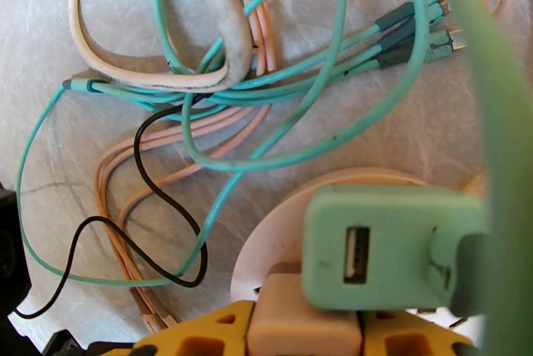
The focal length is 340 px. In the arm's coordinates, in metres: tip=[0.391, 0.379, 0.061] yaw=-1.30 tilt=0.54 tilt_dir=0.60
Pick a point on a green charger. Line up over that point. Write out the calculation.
Green charger: pixel (380, 248)
Going straight down, the gripper lands at: (300, 303)
Offset right in the picture ~ 0.020 m
Offset up in the picture ~ 0.027 m
Picture right, in the arm's axes = (cos(yaw), sin(yaw)) = (cos(-1.30), sin(-1.30)) = (0.267, -0.964)
Picture up, in the arm's axes = (-sin(yaw), cos(yaw)) = (0.964, 0.267)
Move = offset right * picture right + offset up * picture up = 0.020 * (0.267, -0.964) + 0.027 * (0.964, 0.267) = (0.031, -0.012) m
New position = tip + move = (0.391, 0.379) + (0.031, -0.012) = (0.422, 0.367) m
Distance to move = sqrt(0.031**2 + (-0.012)**2) = 0.033 m
Lined up before moving (within 0.02 m)? 0.033 >= 0.02, so no
